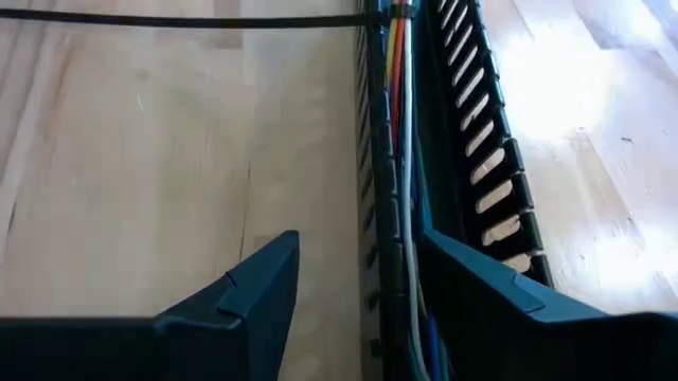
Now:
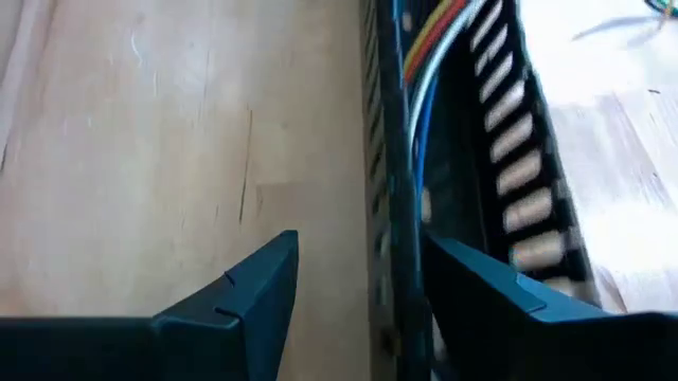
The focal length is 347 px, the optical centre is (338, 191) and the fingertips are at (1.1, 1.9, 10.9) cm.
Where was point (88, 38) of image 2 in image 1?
[95, 96]
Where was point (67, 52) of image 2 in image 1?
[75, 111]
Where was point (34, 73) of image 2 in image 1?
[42, 138]
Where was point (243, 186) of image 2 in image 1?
[241, 238]
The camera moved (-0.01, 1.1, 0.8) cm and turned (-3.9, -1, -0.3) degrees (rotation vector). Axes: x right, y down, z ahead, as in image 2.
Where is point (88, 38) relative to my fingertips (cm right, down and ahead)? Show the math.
In image 1: (95, 96)
Lens distortion: small
Without the rotation = (95, 96) rotated by (3.9, 1, 0.3) degrees = (99, 70)
Shift in y = 70 - 38 = 32 px
Pixels from centre = 70 - 191 = -121 px
Depth = (focal length * move down - pixels from centre * move ahead) / shift = (347 * 1.1 - (-121) * 0.8) / 32 = (381.7 - (-96.8)) / 32 = 478.5 / 32 = 15.0 cm
Right of the camera: about -11.0 cm
Down from the camera: about -6.7 cm
From the fingertips = (right, down, depth) - fingertips = (-11.0, -6.7, 15.0) - (1.1, 1.9, 10.9) = (-12.1, -8.6, 4.1) cm
Between the fingers? no
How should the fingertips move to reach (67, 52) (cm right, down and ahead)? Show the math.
In image 1: (75, 111)
Lens distortion: small
Without the rotation = (75, 111) rotated by (3.9, 1, 0.3) degrees = (80, 86)
Shift in y = 86 - 52 = 34 px
Pixels from centre = 86 - 191 = -105 px
Depth = (focal length * move down - pixels from centre * move ahead) / shift = (347 * 1.1 - (-105) * 0.8) / 34 = (381.7 - (-84)) / 34 = 465.7 / 34 = 13.7 cm
Right of the camera: about -10.9 cm
Down from the camera: about -5.6 cm
From the fingertips = (right, down, depth) - fingertips = (-10.9, -5.6, 13.7) - (1.1, 1.9, 10.9) = (-12.0, -7.5, 2.8) cm
Between the fingers? no
